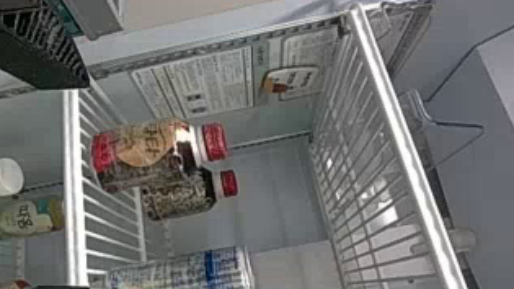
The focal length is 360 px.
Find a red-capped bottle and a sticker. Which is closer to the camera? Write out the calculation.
Red-capped bottle: pixel (149, 154), depth ≈ 32.9 cm
Sticker: pixel (194, 87), depth ≈ 44.9 cm
Comparison: 32.9 < 44.9
Answer: red-capped bottle
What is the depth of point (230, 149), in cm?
64.5
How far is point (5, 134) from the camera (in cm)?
47.9
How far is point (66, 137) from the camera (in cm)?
32.0
